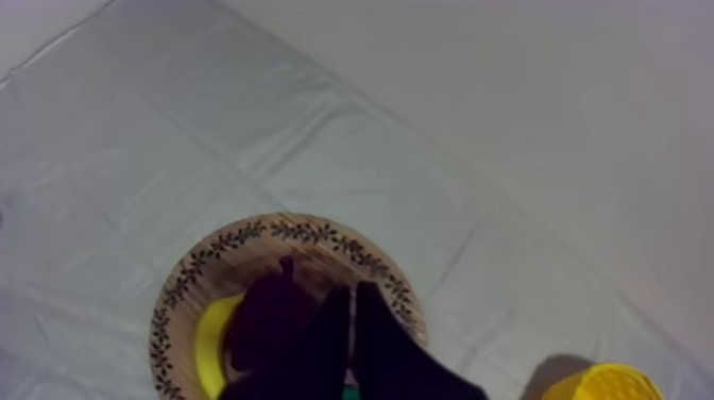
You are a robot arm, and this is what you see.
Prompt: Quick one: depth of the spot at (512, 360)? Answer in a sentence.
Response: From the viewpoint of this photo, the spot at (512, 360) is 452 mm away.

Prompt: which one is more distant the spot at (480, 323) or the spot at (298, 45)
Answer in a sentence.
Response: Ranking the spot at (480, 323) and the spot at (298, 45) by depth, the farther comes out as the spot at (298, 45).

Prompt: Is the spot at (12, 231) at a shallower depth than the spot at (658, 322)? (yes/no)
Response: yes

